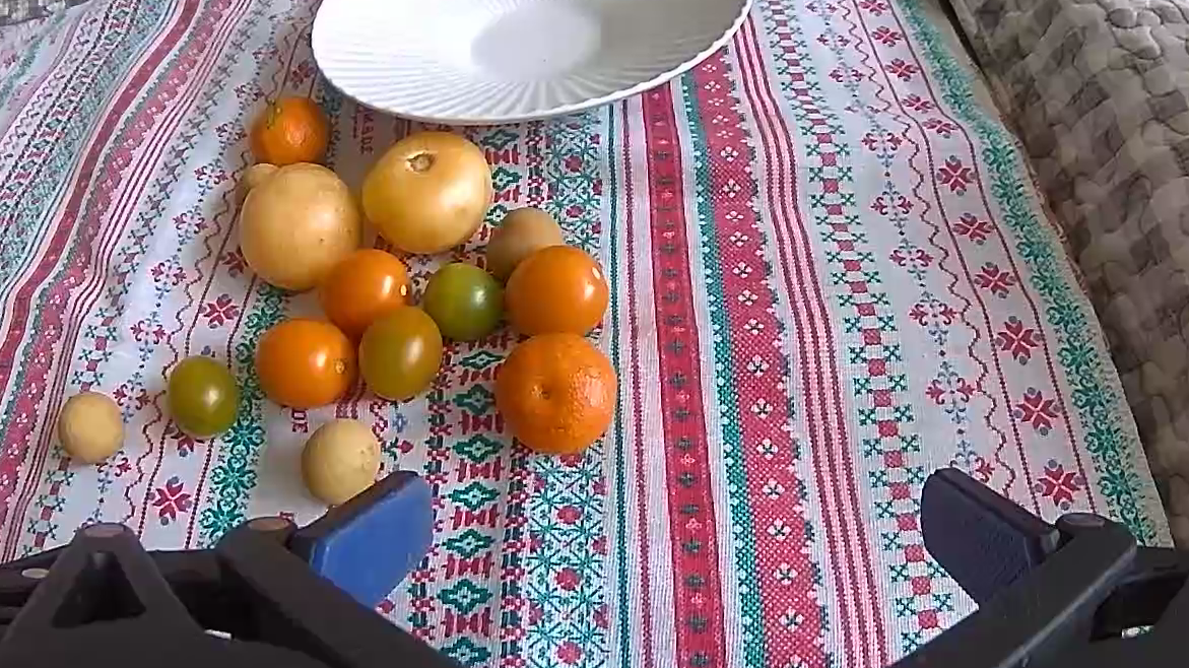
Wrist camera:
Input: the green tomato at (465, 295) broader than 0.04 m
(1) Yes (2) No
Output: 2
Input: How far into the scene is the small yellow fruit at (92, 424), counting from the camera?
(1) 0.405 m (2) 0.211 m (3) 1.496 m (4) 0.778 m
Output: 2
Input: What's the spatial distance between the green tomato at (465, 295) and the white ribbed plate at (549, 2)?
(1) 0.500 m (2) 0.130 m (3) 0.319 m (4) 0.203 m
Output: 4
